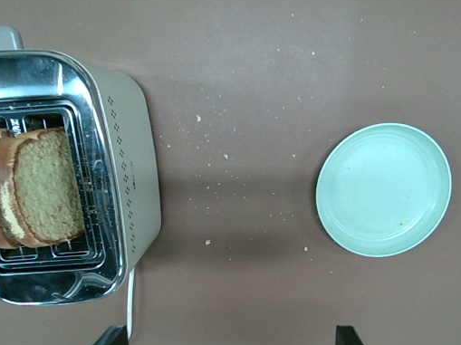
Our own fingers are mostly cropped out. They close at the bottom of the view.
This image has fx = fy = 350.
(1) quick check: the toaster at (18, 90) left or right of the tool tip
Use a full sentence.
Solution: With respect to the fingers, the toaster at (18, 90) is located on the left.
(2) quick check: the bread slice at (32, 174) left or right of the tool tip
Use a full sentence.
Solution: With respect to the fingers, the bread slice at (32, 174) is located on the left.
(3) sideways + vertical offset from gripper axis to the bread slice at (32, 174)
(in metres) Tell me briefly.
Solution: Shift 0.183 metres to the left and 0.073 metres up.
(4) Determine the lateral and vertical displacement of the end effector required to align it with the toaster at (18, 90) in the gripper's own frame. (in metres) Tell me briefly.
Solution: It's 0.200 metres to the left and 0.147 metres up.
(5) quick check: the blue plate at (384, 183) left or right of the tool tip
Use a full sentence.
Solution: With respect to the fingers, the blue plate at (384, 183) is located on the right.
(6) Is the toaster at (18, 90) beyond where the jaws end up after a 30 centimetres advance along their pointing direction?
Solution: no
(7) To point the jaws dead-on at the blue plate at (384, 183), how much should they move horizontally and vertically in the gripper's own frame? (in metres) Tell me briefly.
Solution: It's 0.202 metres to the right and 0.056 metres up.
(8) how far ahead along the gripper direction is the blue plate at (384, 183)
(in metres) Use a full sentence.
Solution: Projected onto the approach axis, the distance from the fingertips to the blue plate at (384, 183) comes to 0.366 metres.
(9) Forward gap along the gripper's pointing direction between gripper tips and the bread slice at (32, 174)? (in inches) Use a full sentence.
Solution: Along the gripper's pointing direction, the bread slice at (32, 174) lies ahead of the fingertips by 5.6 inches.
